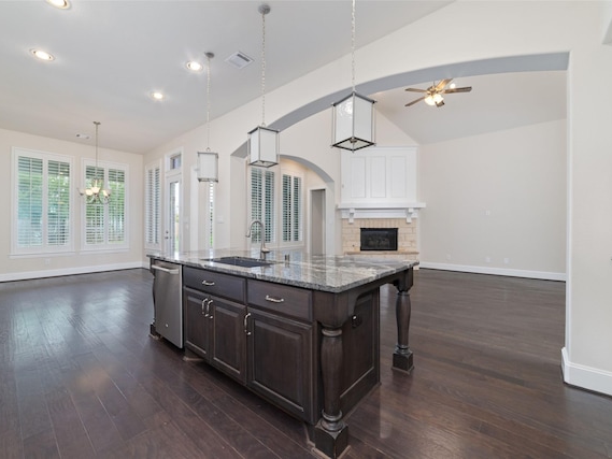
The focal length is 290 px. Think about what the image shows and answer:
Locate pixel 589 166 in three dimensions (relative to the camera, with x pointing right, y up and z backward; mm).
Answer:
(1962, 440, -2069)

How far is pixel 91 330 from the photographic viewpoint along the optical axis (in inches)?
122

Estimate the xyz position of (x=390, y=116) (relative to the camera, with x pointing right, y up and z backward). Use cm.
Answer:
(214, 286, -744)

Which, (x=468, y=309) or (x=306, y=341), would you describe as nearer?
(x=306, y=341)

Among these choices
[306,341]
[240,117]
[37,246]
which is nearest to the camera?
[306,341]

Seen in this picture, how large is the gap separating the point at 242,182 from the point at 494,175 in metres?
5.63

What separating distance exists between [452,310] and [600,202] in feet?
7.50

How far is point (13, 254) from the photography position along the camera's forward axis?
587 cm

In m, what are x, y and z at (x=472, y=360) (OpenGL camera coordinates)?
(1.41, -1.11, -2.52)

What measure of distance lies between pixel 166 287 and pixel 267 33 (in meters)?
2.72

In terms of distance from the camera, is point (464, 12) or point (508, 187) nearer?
point (464, 12)

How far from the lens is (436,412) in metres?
1.82

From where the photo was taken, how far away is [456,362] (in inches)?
97.3

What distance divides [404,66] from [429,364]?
2.71 metres

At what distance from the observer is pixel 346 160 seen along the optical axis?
7.63 metres

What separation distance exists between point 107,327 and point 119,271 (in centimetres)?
456

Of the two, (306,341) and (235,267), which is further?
(235,267)

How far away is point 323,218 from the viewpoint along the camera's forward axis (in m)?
10.2

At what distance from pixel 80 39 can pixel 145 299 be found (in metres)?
3.37

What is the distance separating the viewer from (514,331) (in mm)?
3185

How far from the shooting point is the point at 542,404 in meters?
1.91

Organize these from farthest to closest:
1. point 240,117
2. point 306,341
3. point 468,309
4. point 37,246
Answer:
1. point 37,246
2. point 240,117
3. point 468,309
4. point 306,341

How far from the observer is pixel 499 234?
21.9 ft
